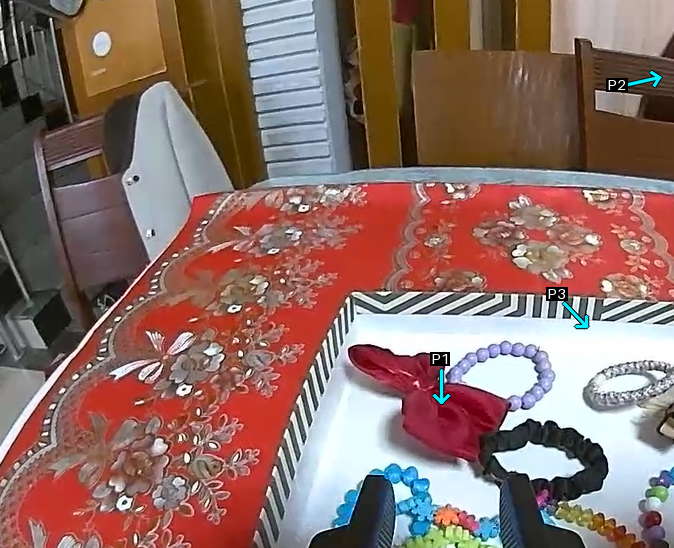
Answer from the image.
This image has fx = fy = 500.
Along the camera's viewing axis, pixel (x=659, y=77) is 785 millimetres out.
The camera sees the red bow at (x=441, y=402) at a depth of 272 millimetres.
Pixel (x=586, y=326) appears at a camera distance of 316 millimetres.
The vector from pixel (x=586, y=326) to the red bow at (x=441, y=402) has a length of 130 millimetres.
